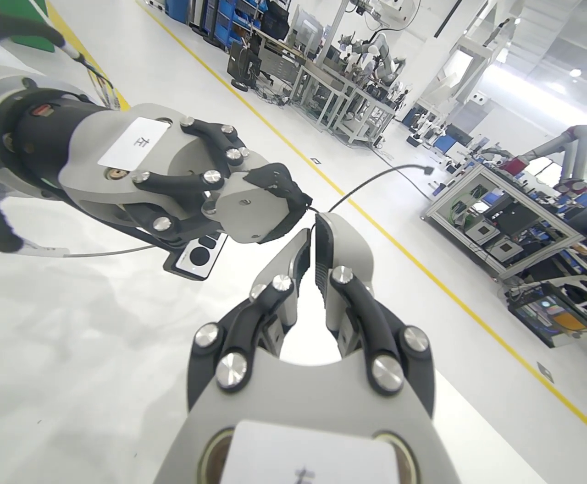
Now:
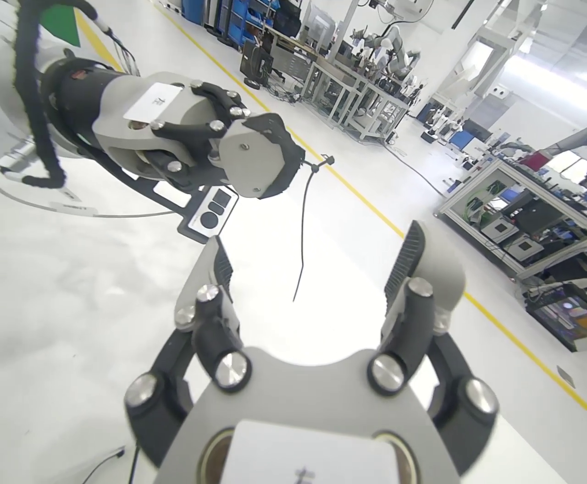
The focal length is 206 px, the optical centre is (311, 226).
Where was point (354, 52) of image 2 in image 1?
[341, 56]
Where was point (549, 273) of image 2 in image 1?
[528, 273]
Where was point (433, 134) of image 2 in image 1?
[418, 138]
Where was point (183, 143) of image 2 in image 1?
[172, 196]
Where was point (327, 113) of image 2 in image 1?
[316, 116]
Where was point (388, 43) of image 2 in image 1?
[375, 50]
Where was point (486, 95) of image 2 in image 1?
[467, 101]
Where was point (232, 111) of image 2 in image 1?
[229, 154]
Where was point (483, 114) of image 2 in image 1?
[464, 119]
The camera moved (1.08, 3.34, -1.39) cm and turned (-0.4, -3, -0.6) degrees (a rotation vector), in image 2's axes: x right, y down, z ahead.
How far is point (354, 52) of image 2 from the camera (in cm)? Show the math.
Same point in image 1: (341, 56)
Lens distortion: small
Without the rotation = (341, 56) rotated by (0.4, 3, 0.6) degrees = (354, 52)
Parallax in x = 354 - 354 = 0 px, too small to triangulate
Depth ≈ 377.5 cm
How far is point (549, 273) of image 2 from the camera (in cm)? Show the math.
Same point in image 1: (528, 273)
Lens distortion: small
Without the rotation = (528, 273) rotated by (0.4, 3, 0.6) degrees = (551, 277)
Parallax in y = 277 - 273 = 4 px, too small to triangulate
Depth ≈ 245.1 cm
